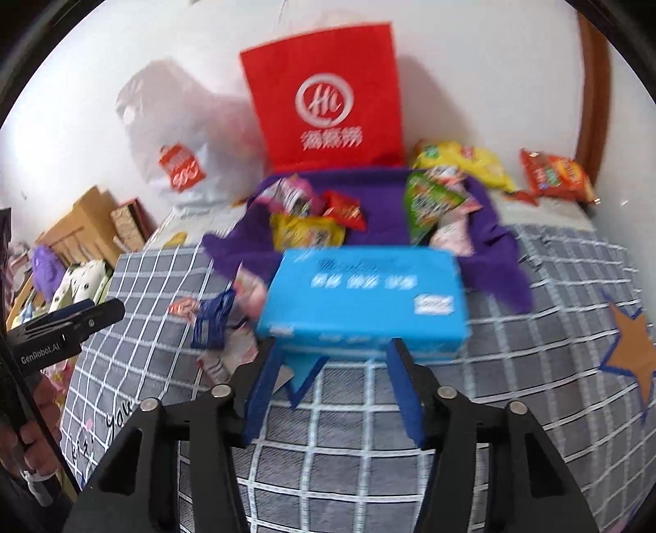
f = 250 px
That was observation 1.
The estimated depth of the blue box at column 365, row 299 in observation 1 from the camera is 18.1 centimetres.
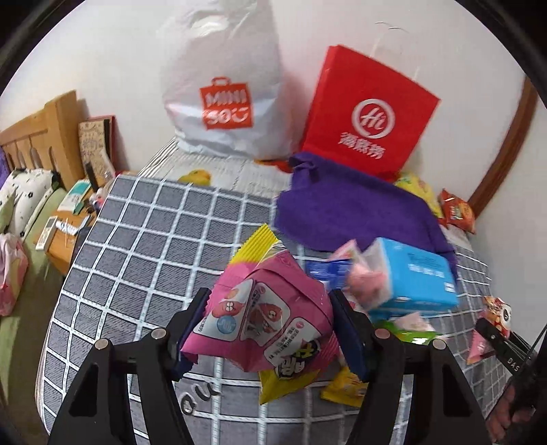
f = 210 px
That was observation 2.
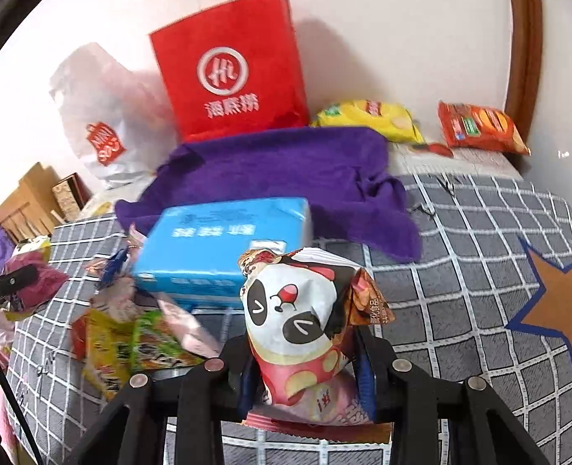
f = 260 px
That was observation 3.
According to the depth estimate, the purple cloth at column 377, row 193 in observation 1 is 37.0 centimetres from the camera.
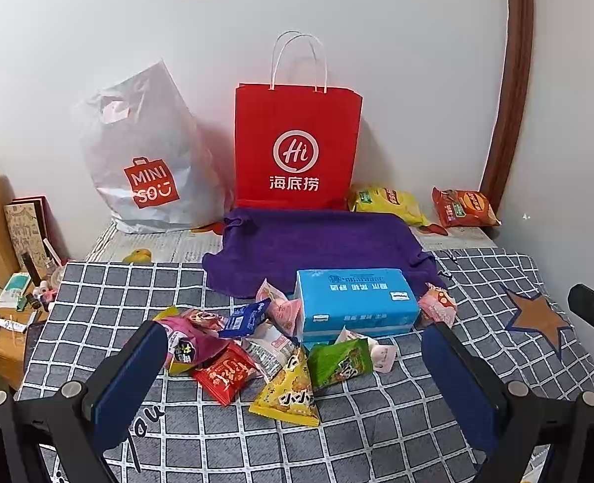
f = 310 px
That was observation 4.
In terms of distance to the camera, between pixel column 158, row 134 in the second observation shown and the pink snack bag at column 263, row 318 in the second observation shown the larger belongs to pixel column 158, row 134 in the second observation shown.
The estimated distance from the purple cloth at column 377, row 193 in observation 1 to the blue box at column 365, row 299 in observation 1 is 24.3 centimetres.
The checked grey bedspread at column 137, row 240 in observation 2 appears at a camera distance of 22.8 centimetres.
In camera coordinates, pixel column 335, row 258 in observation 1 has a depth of 21.0 centimetres.
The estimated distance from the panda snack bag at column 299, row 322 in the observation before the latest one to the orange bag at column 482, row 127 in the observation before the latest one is 49.6 centimetres.
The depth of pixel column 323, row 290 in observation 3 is 8.0 centimetres.
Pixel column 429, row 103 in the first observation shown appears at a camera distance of 37.0 centimetres.
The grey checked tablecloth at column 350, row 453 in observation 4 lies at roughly 25.5 centimetres from the camera.
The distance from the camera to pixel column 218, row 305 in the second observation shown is 7.6 centimetres.
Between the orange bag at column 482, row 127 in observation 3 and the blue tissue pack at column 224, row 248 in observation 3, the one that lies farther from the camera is the orange bag.
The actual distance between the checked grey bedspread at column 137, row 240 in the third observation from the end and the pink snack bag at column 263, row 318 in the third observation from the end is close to 22.0 centimetres.
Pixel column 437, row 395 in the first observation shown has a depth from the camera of 7.4 centimetres.
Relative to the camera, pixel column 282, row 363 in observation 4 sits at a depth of 32.8 centimetres.
